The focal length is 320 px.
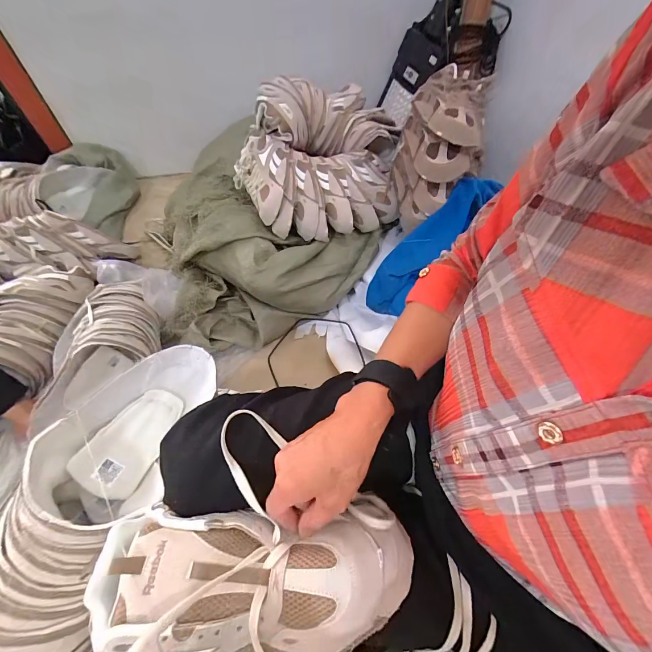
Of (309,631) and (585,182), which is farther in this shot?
(309,631)

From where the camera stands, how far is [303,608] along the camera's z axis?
250 millimetres

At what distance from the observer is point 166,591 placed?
0.788 ft

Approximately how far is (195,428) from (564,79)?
1.54 meters

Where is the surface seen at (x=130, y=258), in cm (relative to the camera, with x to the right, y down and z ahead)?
(-59.6, -20.7, 98.3)

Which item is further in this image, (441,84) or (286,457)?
(441,84)

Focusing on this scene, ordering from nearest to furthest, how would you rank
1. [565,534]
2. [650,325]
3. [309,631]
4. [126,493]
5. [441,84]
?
[650,325]
[565,534]
[309,631]
[126,493]
[441,84]

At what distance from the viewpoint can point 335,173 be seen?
0.80 meters

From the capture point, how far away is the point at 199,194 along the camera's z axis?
36.65 inches

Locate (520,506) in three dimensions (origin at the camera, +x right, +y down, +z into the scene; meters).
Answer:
(0.115, 0.107, 0.192)

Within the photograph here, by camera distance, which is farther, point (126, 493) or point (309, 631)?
point (126, 493)

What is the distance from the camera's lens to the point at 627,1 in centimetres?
103.5

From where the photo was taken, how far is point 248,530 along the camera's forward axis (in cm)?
28.1

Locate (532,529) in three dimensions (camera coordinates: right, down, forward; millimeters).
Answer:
(118, 116, 184)

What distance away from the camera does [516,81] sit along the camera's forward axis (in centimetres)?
103.5

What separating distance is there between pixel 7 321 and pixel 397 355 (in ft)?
2.88

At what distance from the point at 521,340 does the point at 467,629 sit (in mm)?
295

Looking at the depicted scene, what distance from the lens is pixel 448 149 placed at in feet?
2.13

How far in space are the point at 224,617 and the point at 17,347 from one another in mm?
789

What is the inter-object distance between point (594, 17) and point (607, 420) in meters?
1.53

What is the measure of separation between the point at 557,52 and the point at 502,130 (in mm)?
255

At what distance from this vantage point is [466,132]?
63.1 centimetres

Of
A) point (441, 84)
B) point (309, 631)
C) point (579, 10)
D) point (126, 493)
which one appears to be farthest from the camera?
point (579, 10)
